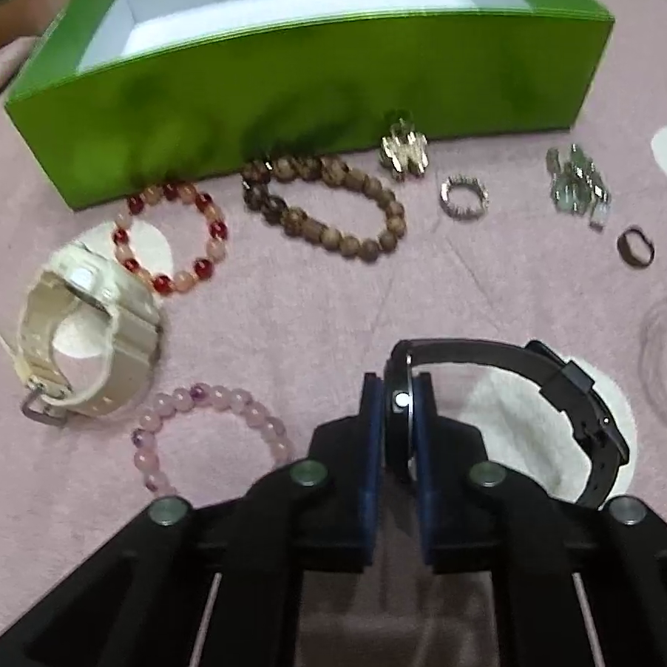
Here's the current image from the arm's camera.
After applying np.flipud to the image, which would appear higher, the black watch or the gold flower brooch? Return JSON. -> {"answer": "the black watch"}
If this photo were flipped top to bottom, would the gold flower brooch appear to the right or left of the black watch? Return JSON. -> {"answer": "left"}
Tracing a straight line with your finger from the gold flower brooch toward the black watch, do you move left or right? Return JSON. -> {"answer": "right"}
